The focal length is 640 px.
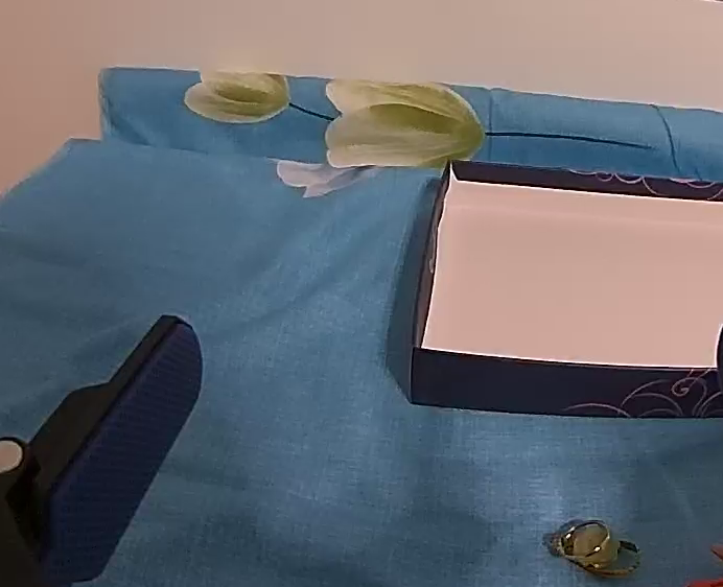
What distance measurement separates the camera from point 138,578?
19.8cm

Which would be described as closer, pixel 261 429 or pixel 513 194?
pixel 261 429

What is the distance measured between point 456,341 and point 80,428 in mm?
235

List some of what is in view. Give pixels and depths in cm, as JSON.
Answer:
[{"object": "open dark blue box", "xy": [672, 389], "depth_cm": 24.2}]

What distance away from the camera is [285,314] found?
319 mm

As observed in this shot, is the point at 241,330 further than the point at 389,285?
No

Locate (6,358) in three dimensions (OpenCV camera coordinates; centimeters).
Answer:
(-17.0, 4.0, 27.6)

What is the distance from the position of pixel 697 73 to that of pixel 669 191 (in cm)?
13.4

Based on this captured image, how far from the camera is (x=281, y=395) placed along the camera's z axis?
276 mm

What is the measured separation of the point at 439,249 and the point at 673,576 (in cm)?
22.6

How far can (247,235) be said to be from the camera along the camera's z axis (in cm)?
37.7

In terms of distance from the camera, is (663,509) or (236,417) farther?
(236,417)

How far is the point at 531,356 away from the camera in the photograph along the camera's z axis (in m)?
0.294

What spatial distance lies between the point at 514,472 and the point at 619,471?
42mm

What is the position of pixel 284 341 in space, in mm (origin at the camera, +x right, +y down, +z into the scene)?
(-36, 23, 303)

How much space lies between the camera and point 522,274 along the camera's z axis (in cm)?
34.7

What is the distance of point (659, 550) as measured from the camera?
0.205 m

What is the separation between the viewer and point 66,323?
0.988 ft
